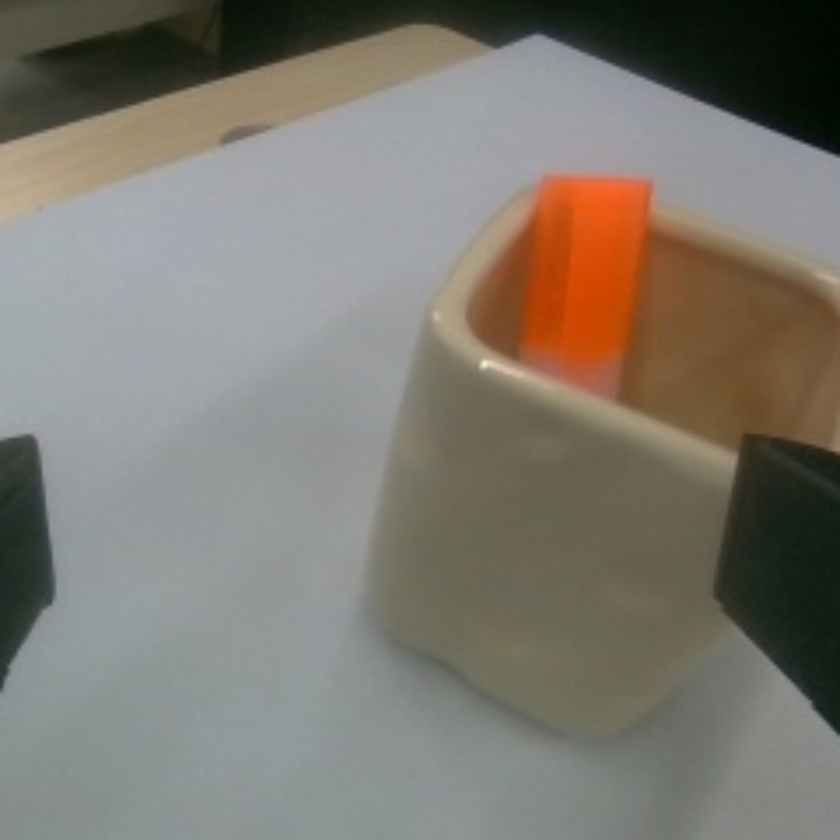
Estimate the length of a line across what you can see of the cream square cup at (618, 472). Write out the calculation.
True span ≈ 12.6 cm
Endpoints: (528, 713), (711, 225)
Span in the image = √((711 − 528)² + (713 − 225)²) = 521 px
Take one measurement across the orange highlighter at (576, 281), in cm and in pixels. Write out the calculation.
True span ≈ 2.3 cm
Endpoints: (531, 276), (635, 288)
Span in the image = √((635 − 531)² + (288 − 276)²) = 105 px
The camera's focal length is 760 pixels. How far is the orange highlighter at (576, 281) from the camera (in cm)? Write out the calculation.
Depth = focal length × true span ÷ span in the image = 760 × 2.3 ÷ 105 = 16.6 cm
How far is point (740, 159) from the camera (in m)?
0.44
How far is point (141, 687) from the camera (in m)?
0.20
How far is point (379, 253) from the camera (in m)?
0.34
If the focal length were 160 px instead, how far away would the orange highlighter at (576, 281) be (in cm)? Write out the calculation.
Depth = focal length × true span ÷ span in the image = 160 × 2.3 ÷ 105 = 3.5 cm
